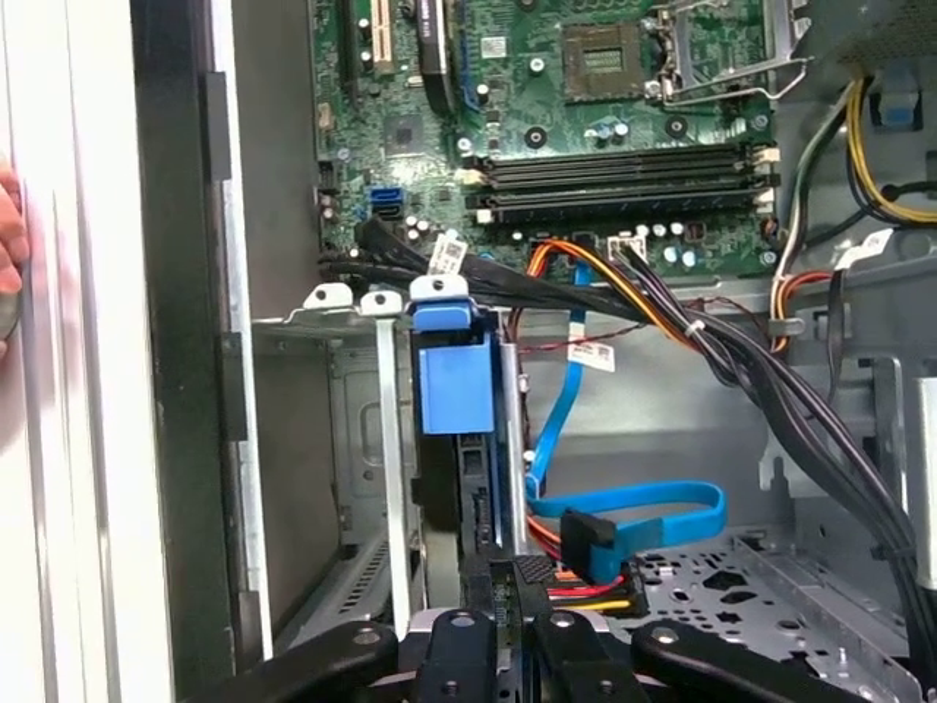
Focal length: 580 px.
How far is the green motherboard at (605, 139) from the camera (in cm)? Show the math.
Real size ≈ 24.5 cm
Endpoints: (316, 139), (772, 139)
Size in the image = 772 - 316 = 456 px
Distance from the camera = focal length × real size / size in the image = 580 × 24.5 / 456 = 31.2 cm
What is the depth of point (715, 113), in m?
0.31
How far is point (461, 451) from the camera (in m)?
0.18
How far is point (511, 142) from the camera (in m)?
0.31
